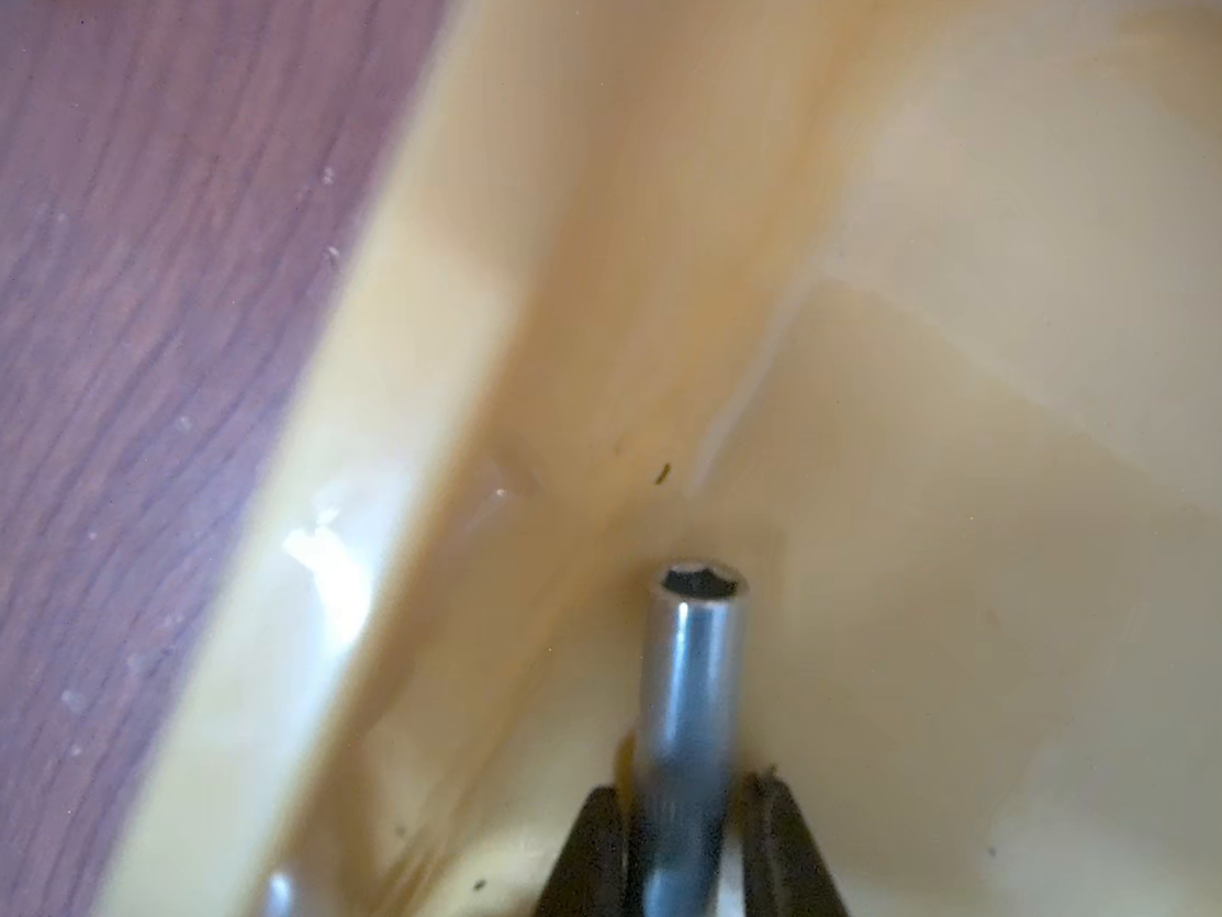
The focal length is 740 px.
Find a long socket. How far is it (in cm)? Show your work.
Location: (696, 603)
Opposite edges: (633, 762), (732, 770)
Span in the image = sqrt((732 - 633)^2 + (770 - 762)^2) = 99 px
Physical span ≈ 1.2 cm
Distance from the camera = focal length * physical span / span in the image = 740 * 1.2 / 99 = 9.0 cm
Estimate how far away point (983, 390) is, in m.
0.085
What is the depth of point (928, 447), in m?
0.086
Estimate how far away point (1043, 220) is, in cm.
8.1
